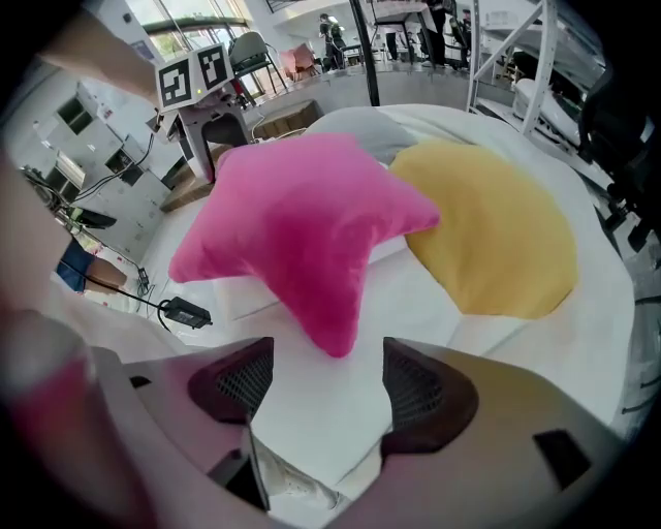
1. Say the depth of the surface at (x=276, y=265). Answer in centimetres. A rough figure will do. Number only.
14
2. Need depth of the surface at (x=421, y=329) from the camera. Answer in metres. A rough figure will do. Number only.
0.18
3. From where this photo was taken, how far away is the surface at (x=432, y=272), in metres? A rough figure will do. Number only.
0.21
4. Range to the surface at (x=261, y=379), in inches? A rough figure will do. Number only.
3
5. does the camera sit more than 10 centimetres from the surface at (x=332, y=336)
yep
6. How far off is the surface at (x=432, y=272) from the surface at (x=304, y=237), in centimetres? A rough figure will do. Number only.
19
